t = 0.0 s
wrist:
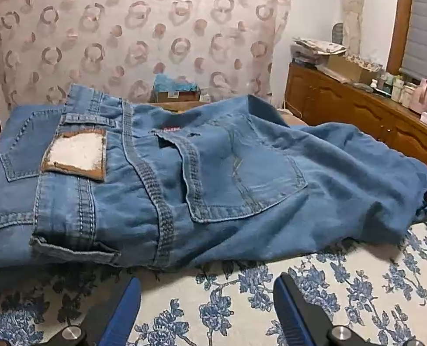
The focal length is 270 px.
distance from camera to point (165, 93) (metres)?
1.88 metres
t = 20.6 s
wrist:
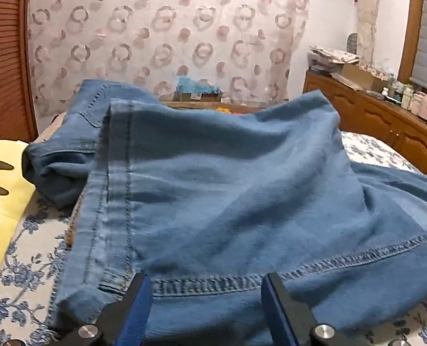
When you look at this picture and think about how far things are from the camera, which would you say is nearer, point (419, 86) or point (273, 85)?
point (419, 86)
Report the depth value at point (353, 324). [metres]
0.14 metres
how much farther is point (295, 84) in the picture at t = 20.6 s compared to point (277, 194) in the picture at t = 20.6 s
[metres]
2.15 metres
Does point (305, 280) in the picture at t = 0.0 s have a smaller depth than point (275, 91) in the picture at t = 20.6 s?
yes
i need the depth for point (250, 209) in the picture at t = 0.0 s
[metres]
0.23 metres
